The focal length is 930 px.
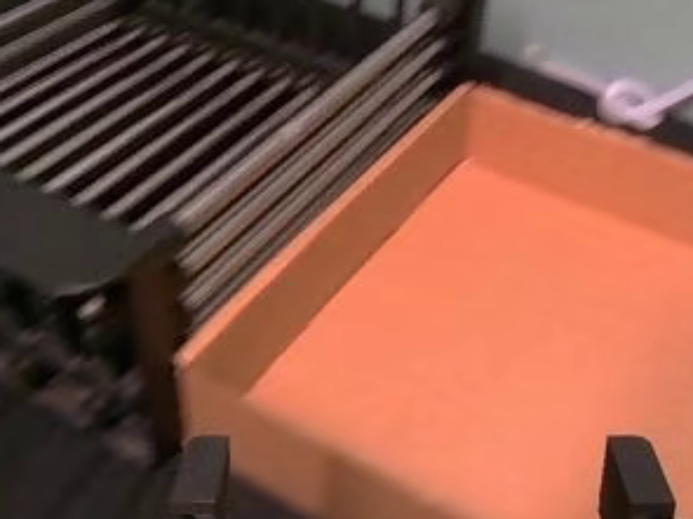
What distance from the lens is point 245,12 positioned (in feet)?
1.57

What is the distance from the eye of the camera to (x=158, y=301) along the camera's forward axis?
0.26m

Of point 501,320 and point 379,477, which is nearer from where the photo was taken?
point 379,477

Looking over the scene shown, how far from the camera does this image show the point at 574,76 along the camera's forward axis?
0.49 metres

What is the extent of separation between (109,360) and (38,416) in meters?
0.05

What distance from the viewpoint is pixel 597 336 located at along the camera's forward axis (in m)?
0.34

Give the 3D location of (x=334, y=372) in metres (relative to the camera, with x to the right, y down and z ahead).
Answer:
(-0.004, 0.039, 0.331)

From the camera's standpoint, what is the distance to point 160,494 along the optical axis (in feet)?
0.96

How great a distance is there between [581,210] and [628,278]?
0.05 meters

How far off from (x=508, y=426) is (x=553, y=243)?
0.10m

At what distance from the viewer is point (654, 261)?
0.38 m

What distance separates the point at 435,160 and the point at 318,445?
6.87 inches

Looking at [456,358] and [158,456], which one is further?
[456,358]

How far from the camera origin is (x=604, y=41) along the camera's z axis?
0.47 metres

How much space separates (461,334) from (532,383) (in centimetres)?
3.3

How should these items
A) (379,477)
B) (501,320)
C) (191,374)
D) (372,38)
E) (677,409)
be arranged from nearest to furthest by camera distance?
(379,477) → (191,374) → (677,409) → (501,320) → (372,38)

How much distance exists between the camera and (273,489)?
29.3cm

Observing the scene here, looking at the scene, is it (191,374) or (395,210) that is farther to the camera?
(395,210)

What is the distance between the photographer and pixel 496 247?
38.4cm

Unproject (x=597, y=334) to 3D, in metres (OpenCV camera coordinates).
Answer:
(0.094, 0.028, 0.346)

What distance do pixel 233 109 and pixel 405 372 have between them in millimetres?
184

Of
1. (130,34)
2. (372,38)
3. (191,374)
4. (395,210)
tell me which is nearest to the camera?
(191,374)

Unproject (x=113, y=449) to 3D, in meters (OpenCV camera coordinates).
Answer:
(-0.074, 0.061, 0.306)
